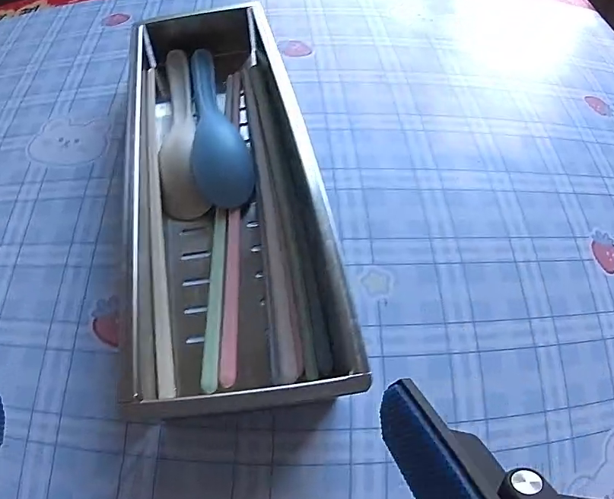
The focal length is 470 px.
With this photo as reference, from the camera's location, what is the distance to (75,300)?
0.228 m

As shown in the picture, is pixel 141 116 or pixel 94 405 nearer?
pixel 94 405

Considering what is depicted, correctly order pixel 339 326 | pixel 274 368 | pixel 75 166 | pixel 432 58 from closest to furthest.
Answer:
pixel 339 326, pixel 274 368, pixel 75 166, pixel 432 58

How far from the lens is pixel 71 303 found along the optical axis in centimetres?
22.7

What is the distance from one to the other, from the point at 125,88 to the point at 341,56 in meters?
0.171

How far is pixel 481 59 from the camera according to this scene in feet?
1.174

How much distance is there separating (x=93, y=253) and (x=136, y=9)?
0.286m

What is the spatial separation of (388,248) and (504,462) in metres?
0.128

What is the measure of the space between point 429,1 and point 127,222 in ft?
1.226

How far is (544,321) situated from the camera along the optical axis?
0.234m

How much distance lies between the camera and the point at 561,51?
38.0 cm

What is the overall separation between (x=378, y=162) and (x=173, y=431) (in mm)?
195

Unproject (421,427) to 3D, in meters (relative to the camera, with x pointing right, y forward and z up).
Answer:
(0.026, 0.095, -0.038)

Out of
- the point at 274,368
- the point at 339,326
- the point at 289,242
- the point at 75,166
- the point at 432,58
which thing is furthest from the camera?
the point at 432,58

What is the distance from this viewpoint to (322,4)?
1.296ft

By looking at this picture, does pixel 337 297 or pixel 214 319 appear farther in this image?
pixel 214 319

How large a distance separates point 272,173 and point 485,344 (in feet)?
0.502

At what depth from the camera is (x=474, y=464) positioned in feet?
0.265

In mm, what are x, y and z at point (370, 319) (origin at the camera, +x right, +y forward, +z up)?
(33, 232, -34)

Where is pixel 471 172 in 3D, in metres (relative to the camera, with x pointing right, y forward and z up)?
(0.108, 0.287, 0.048)

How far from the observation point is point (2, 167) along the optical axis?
0.914ft

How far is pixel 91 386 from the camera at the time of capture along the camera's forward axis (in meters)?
0.203

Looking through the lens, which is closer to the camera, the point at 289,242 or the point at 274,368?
the point at 274,368
